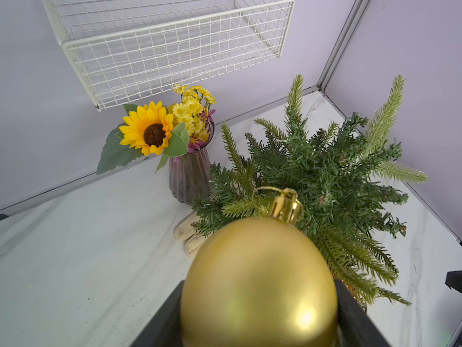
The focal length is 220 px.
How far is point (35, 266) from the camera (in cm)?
41.6
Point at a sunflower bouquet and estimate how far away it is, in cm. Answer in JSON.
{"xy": [156, 129], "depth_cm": 33.0}
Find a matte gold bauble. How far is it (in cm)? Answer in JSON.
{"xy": [258, 293], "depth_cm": 6.4}
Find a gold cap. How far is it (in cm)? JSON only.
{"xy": [285, 206], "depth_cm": 9.0}
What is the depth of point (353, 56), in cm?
73.6
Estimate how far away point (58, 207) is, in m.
0.472
